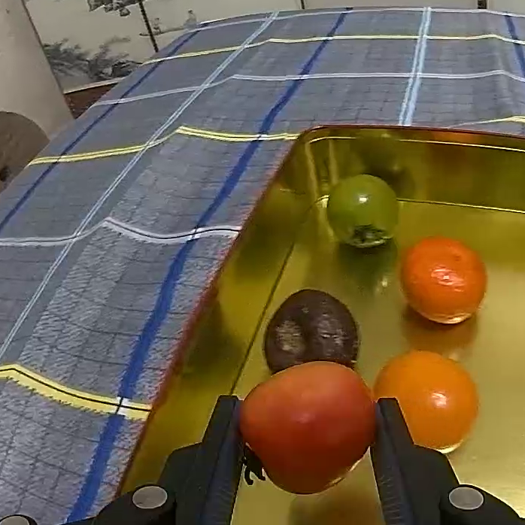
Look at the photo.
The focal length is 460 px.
To be at the red tomato located at (309, 420), must the wrinkled dark brown passion fruit located at (313, 325) go farther from the camera or closer to it?

Closer.

Up or down in the image: which way must the green tomato located at (363, 206) move to reach the red tomato located at (309, 420)?

Down.

Does the red tomato located at (309, 420) measure narrower than 50 mm?

Yes.

The red tomato located at (309, 420) stays put while the green tomato located at (363, 206) is moved to it. Is that move closer to the camera or farther from the camera?

Closer.

